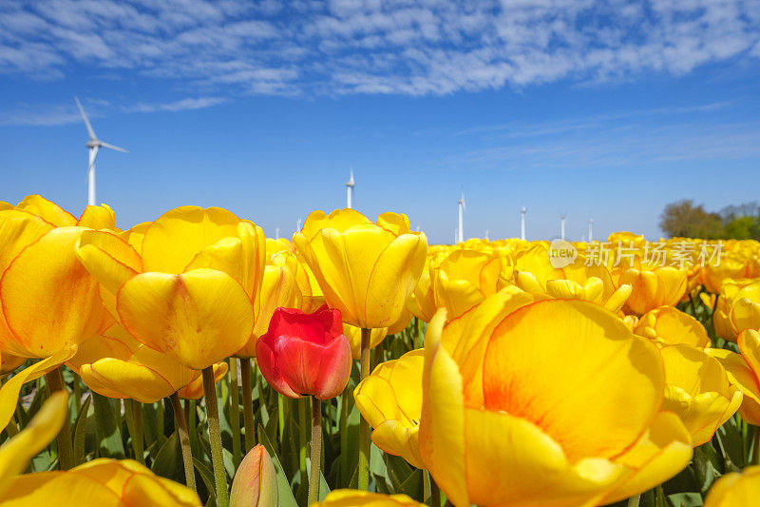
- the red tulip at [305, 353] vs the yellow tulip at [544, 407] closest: yellow tulip
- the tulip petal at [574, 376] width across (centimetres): 5.6
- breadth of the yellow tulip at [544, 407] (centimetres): 8.1
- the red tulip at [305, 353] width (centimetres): 4.3
